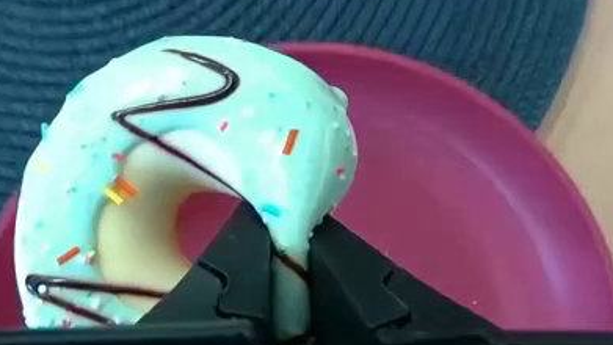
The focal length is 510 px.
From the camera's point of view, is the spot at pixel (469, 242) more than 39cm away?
no

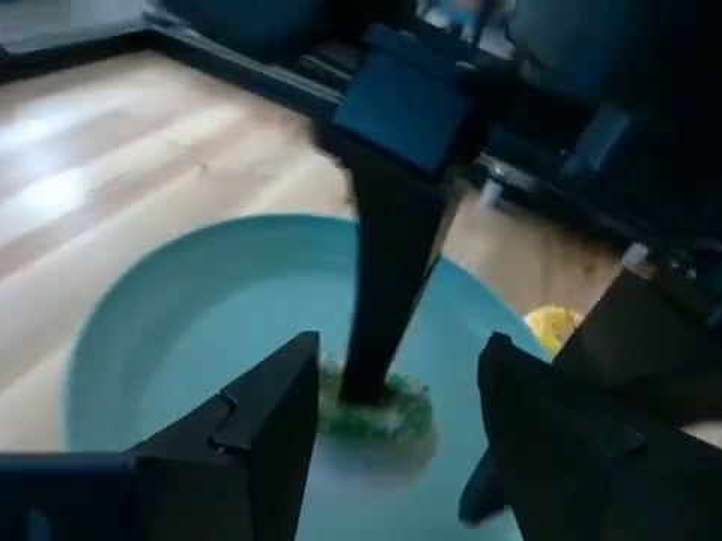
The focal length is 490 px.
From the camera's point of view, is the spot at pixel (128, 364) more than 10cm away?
yes

